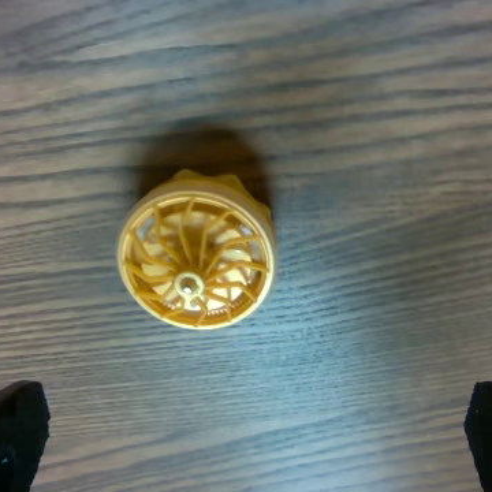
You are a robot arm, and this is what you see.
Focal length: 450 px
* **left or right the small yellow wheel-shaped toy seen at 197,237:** left
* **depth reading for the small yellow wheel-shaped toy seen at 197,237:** 0.137 m
